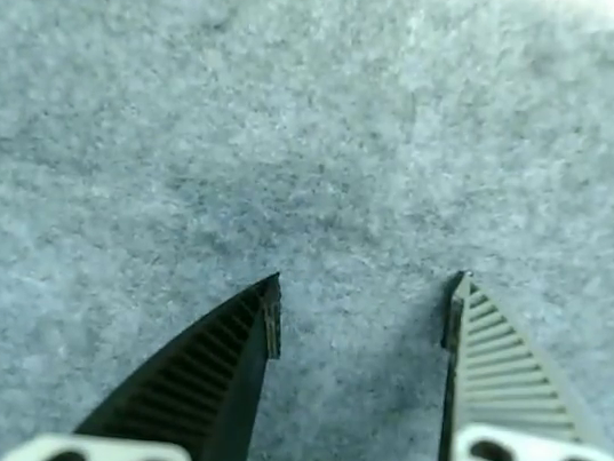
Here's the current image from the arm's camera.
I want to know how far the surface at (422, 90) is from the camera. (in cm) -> The depth is 10.1 cm.
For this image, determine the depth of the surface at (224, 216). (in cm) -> Somewhere near 11.2 cm.
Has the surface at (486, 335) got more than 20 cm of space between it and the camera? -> no
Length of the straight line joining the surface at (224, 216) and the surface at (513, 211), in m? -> About 0.062 m, straight-line.
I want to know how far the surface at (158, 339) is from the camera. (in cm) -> I'd say 12.4 cm.
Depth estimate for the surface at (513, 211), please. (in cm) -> It's roughly 11.0 cm from the lens.
